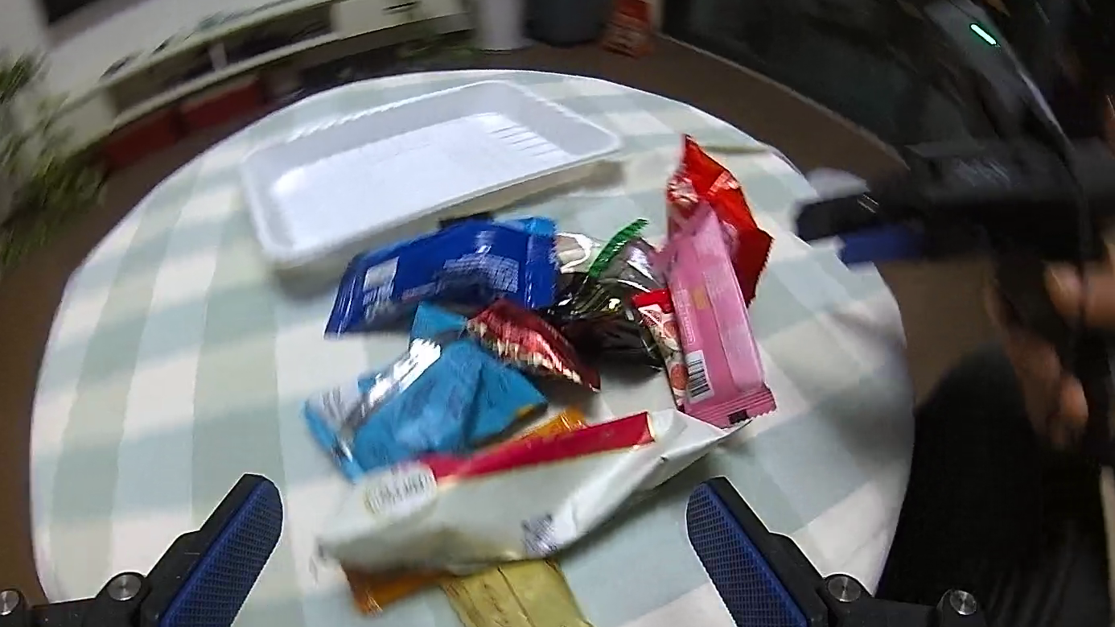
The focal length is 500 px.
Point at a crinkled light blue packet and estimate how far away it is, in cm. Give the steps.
Position in the image: (447, 396)
Edge pixels: (343, 472), (487, 352)
Span in pixels = sqrt((487 - 343)**2 + (472 - 352)**2) = 187 px
Physical span ~ 9.6 cm
Depth = focal length * physical span / span in pixels = 500 * 9.6 / 187 = 25.7 cm
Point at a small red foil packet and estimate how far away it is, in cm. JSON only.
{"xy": [701, 179], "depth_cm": 30.9}
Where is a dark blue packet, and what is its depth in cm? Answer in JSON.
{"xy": [469, 261], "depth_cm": 28.5}
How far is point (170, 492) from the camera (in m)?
0.236
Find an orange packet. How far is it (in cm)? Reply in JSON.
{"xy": [376, 592], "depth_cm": 20.1}
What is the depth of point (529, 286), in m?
0.279
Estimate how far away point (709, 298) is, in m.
0.257
